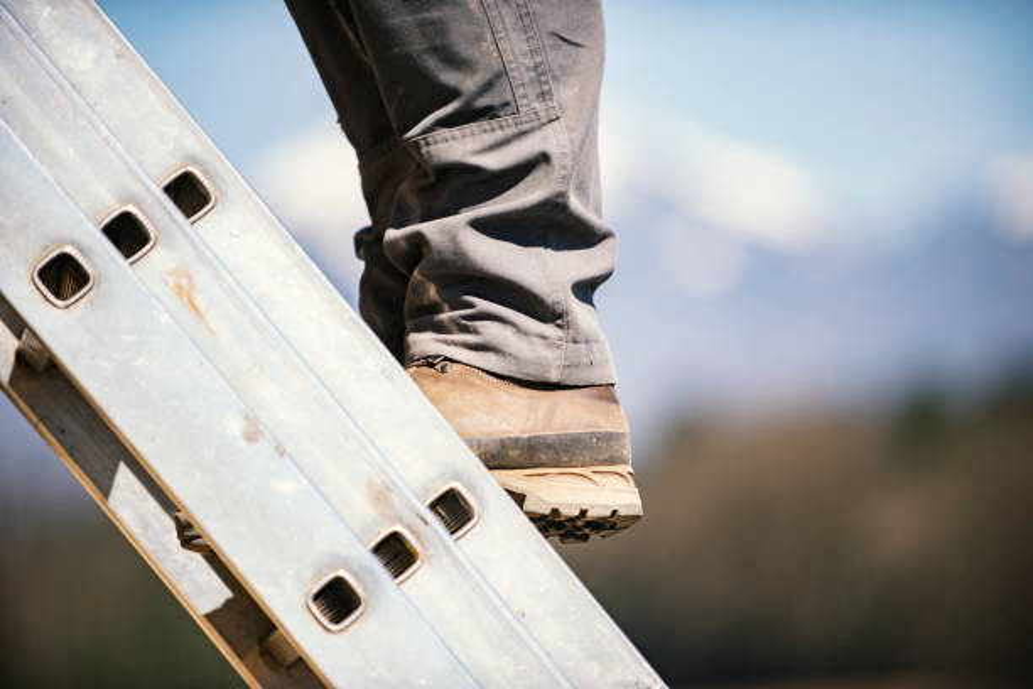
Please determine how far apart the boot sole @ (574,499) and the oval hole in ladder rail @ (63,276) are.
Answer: approx 41.3 cm
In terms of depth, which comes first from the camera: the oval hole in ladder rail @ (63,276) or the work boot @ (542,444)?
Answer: The oval hole in ladder rail, by the look of it.
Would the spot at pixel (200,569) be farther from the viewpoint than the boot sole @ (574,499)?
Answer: Nope.
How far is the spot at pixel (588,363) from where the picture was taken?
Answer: The depth is 115.1 cm.
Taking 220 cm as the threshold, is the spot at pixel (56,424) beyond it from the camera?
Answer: Nope.
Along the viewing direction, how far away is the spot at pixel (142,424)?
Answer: I'd estimate 85.8 cm.
